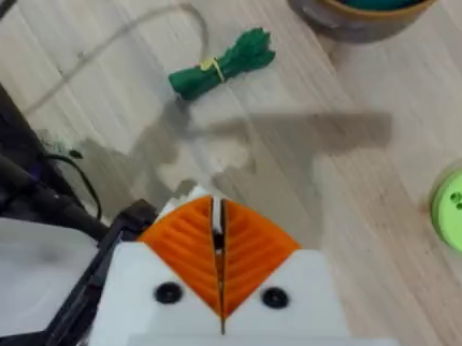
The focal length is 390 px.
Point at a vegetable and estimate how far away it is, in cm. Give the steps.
Position in the image: (225, 65)
Opposite edges: (172, 87), (270, 42)
Apparent span = sqrt((270 - 172)**2 + (87 - 42)**2) = 108 px
Real span ~ 9.7 cm
Depth = focal length * real span / apparent span = 390 * 9.7 / 108 = 35.0 cm
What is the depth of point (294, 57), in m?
0.37
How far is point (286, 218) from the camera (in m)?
0.40
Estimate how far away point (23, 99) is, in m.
0.40
